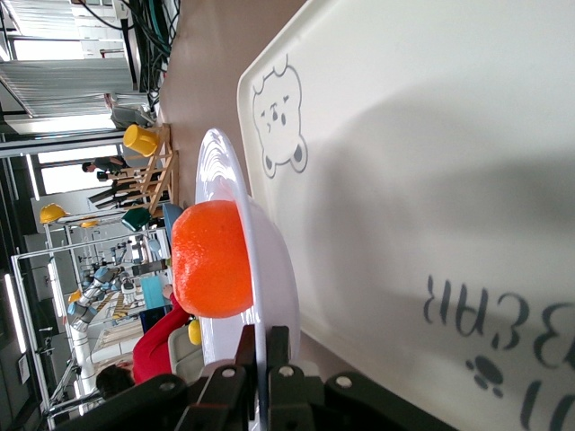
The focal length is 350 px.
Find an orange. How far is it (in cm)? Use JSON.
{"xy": [210, 264], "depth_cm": 18.5}
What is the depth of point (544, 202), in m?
0.133
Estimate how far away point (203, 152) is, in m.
0.240
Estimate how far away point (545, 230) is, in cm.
13.5
